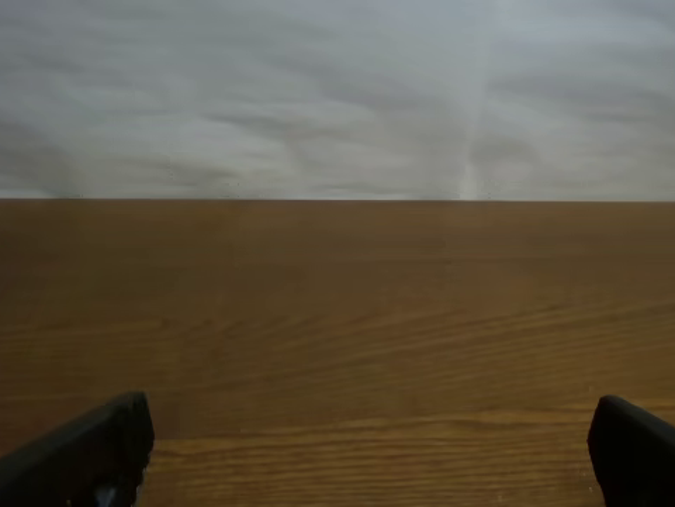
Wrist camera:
Input: Let me know the depth of the point at column 258, row 468.
Output: I'd estimate 10.9 in.
Input: Camera-wise, the point at column 366, row 461 or the point at column 515, row 144, which is closer?
Output: It's the point at column 366, row 461.
Input: Seen from the camera, which is farther off, the point at column 222, row 431 or the point at column 283, row 140?
Output: It's the point at column 283, row 140.
Input: In this picture, how far from the camera is the point at column 338, row 217?
Output: It's about 23.2 in away.
